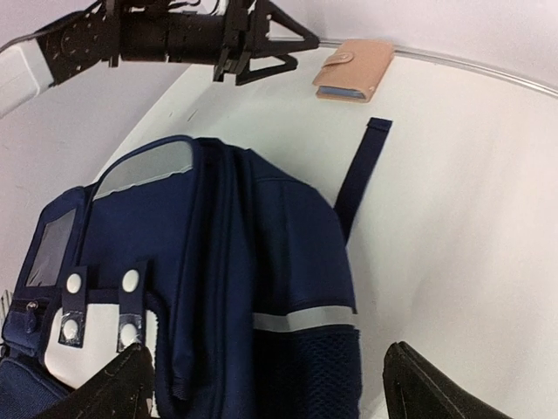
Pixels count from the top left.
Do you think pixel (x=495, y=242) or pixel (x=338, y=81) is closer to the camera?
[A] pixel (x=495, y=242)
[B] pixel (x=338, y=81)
[A] pixel (x=495, y=242)
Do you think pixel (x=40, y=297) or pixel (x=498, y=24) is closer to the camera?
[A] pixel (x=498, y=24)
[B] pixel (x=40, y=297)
[B] pixel (x=40, y=297)
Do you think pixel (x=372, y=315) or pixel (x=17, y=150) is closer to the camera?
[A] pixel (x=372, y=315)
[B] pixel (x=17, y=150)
[A] pixel (x=372, y=315)
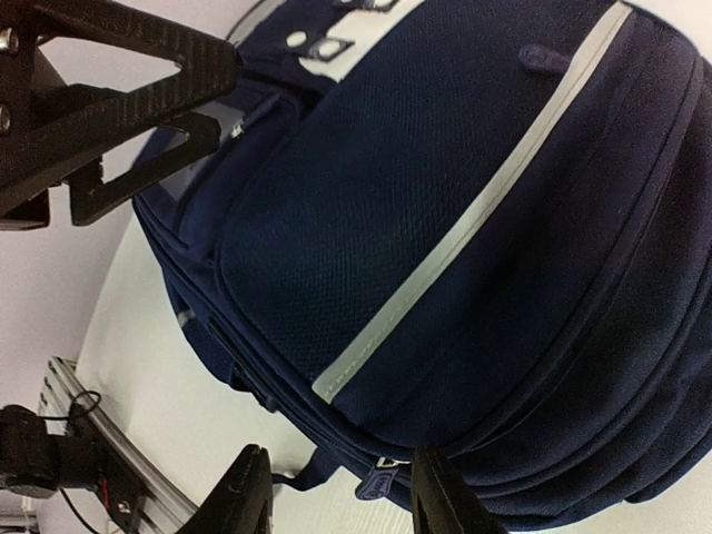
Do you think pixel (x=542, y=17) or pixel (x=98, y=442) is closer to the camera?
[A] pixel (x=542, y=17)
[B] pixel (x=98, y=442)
[A] pixel (x=542, y=17)
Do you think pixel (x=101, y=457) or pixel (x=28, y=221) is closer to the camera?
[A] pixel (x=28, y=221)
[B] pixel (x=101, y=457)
[A] pixel (x=28, y=221)
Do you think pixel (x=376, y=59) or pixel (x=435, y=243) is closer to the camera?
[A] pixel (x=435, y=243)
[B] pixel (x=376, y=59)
[A] pixel (x=435, y=243)
